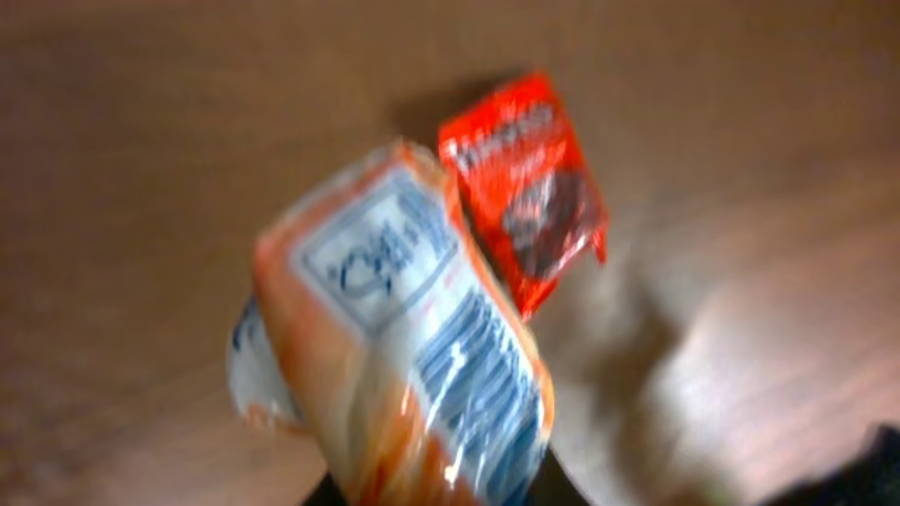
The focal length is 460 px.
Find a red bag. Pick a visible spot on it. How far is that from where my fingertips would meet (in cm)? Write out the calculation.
Where the fingertips would meet: pixel (447, 415), depth ≈ 9.5 cm
Red bag: pixel (508, 146), depth ≈ 32.3 cm
Ahead = object depth − fingertip depth = 32.3 − 9.5 = 22.8 cm
Right of the fingertips ≈ 4.0 cm
Down from the fingertips ≈ -11.0 cm
Distance = √(ahead² + right² + down²) = √(22.8² + 4.0² + (-11.0)²) = 25.6 cm
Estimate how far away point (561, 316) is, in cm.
38.6
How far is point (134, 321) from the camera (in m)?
0.302
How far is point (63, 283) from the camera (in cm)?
28.9
